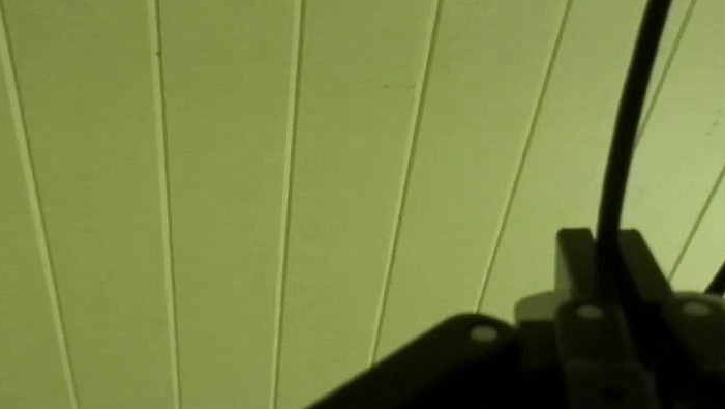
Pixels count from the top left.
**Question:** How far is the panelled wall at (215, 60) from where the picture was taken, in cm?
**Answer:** 46.5 centimeters

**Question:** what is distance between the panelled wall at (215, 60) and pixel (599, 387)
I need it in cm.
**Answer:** 40.2 centimeters

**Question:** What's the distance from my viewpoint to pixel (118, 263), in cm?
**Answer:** 56.5 centimeters

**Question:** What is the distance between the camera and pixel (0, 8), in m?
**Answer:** 0.446 meters

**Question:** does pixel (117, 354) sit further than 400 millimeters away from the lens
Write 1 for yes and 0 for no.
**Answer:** 1

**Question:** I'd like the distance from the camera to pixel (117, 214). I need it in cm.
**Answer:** 53.7 centimeters

